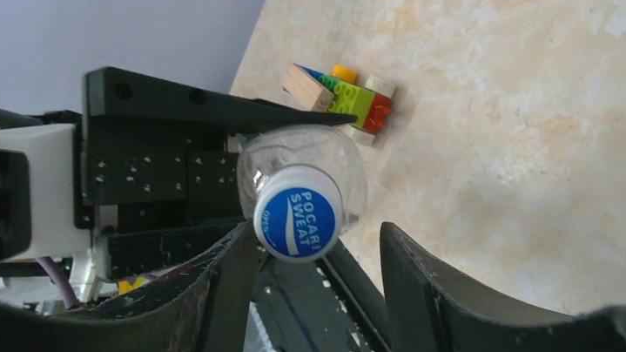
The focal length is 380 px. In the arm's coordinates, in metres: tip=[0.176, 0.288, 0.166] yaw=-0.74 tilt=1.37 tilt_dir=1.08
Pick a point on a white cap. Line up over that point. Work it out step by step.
White cap: pixel (299, 220)
Where the gripper would land: (508, 266)
Gap right in the picture ≈ 0.017 m (measured parallel to the ground, though from here the point appears left of the landing spot)
Gap up in the picture ≈ -0.004 m
Picture right, in the arm's axes = (cos(yaw), sin(yaw)) = (cos(-0.74), sin(-0.74)) = (0.738, -0.674)
Picture up, in the arm's axes = (-sin(yaw), cos(yaw)) = (0.674, 0.738)
Move = gap right × picture right + gap up × picture up = 0.017 × (0.738, -0.674) + (-0.004) × (0.674, 0.738) = (0.010, -0.014) m
New position = tip + move = (0.176, 0.288) + (0.010, -0.014) = (0.186, 0.274) m
Distance to move = √(0.010² + (-0.014)²) = 0.017 m
Already lined up (within 0.02 m)? 0.017 < 0.02, so yes
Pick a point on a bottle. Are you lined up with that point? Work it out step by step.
Bottle: pixel (301, 174)
Where the gripper would land: (508, 266)
Gap right in the picture ≈ 0.018 m (measured parallel to the ground, though from here the point appears left of the landing spot)
Gap up in the picture ≈ 0.011 m
Picture right, in the arm's axes = (cos(yaw), sin(yaw)) = (cos(-0.74), sin(-0.74)) = (0.738, -0.674)
Picture up, in the arm's axes = (-sin(yaw), cos(yaw)) = (0.674, 0.738)
Move = gap right × picture right + gap up × picture up = 0.018 × (0.738, -0.674) + 0.011 × (0.674, 0.738) = (0.021, -0.004) m
New position = tip + move = (0.176, 0.288) + (0.021, -0.004) = (0.197, 0.284) m
Distance to move = √(0.021² + (-0.004)²) = 0.021 m
Lined up (within 0.02 m)? 0.021 ≥ 0.02, so no
